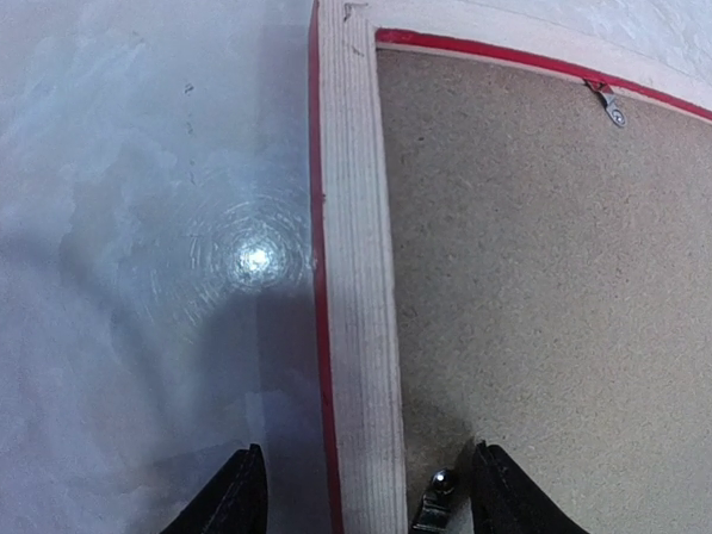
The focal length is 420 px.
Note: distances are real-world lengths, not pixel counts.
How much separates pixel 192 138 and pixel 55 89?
50 millimetres

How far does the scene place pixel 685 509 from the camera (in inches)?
4.62

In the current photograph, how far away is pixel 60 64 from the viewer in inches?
3.77

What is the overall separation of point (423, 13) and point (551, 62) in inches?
1.72

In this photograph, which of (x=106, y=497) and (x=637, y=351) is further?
(x=637, y=351)

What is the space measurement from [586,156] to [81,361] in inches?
6.29

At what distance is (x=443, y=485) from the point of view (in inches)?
3.84

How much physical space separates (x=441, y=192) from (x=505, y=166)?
2.3 centimetres

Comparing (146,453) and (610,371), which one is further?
(610,371)

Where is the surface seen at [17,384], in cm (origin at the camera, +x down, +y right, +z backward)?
(3.2, -9.1, -8.5)

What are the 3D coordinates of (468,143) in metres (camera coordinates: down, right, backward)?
(-0.035, 0.031, -0.112)

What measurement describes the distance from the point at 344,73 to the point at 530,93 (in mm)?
65

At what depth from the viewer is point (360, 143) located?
88 mm

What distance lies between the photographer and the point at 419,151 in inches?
4.30

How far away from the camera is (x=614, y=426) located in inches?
4.42

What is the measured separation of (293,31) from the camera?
11.2 centimetres

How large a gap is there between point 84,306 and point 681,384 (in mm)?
196

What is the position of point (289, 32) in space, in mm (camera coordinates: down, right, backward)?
(-70, -20, -112)

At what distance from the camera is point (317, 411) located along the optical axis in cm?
10.2

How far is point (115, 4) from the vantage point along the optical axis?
101 millimetres
